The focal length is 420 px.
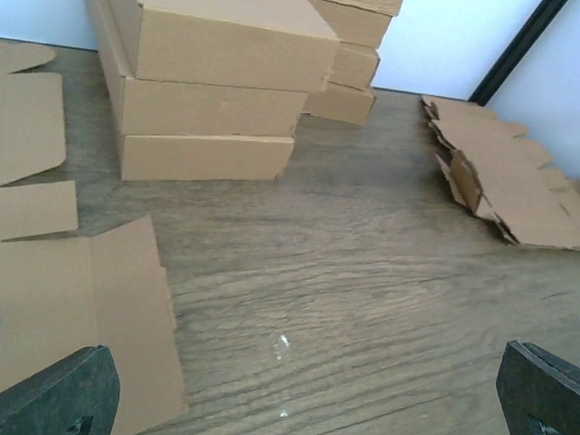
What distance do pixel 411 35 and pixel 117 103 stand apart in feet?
1.895

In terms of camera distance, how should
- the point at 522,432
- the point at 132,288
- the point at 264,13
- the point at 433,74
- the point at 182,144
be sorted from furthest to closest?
1. the point at 433,74
2. the point at 182,144
3. the point at 264,13
4. the point at 132,288
5. the point at 522,432

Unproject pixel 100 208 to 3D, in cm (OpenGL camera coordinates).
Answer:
(-18.2, 0.9, -40.7)

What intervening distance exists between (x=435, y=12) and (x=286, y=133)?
1.508ft

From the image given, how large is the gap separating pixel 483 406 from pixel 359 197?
0.277 metres

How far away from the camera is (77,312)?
0.332 m

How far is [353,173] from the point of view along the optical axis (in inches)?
22.74

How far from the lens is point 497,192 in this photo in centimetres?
65.5

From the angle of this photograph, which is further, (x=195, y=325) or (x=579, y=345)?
(x=579, y=345)

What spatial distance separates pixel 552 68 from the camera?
0.795m

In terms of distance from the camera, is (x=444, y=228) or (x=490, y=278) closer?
(x=490, y=278)

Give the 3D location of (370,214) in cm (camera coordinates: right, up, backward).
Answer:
(10.3, 0.3, -53.2)

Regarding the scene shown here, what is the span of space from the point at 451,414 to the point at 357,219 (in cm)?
23.8

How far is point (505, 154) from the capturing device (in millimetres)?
742

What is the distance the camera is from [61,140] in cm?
41.9

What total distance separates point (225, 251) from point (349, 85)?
341 mm

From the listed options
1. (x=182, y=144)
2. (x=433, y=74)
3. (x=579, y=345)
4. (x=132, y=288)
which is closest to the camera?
(x=132, y=288)

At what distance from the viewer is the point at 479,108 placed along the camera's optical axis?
85.1cm

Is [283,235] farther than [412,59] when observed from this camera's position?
No

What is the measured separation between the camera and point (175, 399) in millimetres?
286

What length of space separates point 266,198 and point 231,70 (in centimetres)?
16.0

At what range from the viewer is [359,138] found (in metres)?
0.643

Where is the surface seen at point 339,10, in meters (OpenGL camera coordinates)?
(0.067, 0.279, -0.558)
